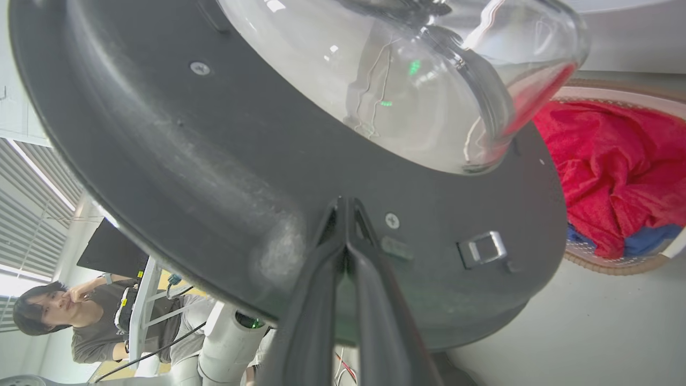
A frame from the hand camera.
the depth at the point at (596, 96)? The distance between the lens and the point at (596, 96) is 380 mm.
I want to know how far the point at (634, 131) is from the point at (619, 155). The distance separating the point at (634, 131) and the point at (619, 155) is roughly 41 mm.
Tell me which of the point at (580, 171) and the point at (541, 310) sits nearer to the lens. Looking at the point at (580, 171) and the point at (541, 310), the camera sits closer to the point at (580, 171).
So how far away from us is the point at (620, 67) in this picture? From the viewpoint of this photo, the point at (620, 67) is 385 mm away.
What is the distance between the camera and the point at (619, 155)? From where the picture was taken, the point at (619, 155) is about 352 mm away.
